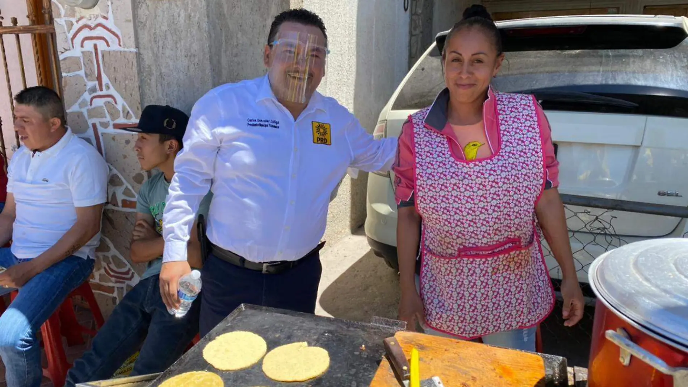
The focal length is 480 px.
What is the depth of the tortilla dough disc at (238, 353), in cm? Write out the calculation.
Endpoints: (203, 357), (266, 343)
Actual span ≈ 17.8 cm
Span in pixels = √((266 - 203)² + (357 - 343)²) = 65 px
Depth = focal length × actual span / span in pixels = 480 × 17.8 / 65 = 131.4 cm
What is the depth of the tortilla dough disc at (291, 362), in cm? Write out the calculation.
Endpoints: (262, 361), (329, 361)
Actual span ≈ 17.7 cm
Span in pixels = 329 - 262 = 67 px
Depth = focal length × actual span / span in pixels = 480 × 17.7 / 67 = 126.8 cm
